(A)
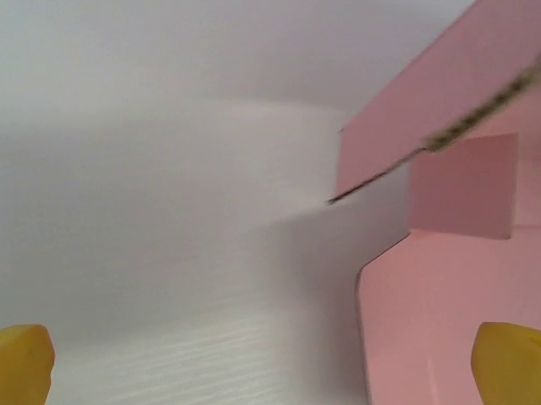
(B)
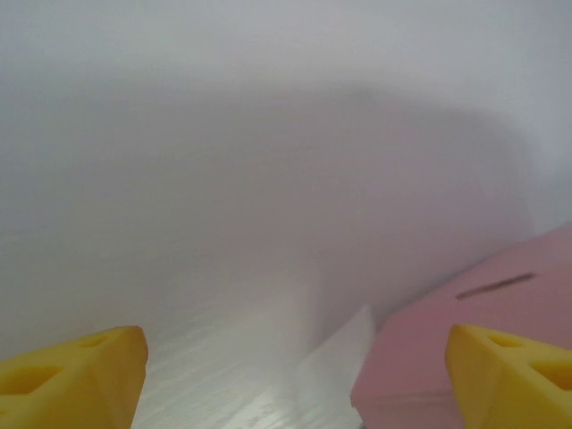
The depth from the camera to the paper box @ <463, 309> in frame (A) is 0.228 m.
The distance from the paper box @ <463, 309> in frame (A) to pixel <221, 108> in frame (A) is 0.165 m.
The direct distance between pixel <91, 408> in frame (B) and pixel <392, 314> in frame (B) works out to 0.140 m.
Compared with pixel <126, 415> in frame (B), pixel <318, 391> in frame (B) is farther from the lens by 0.057 m.
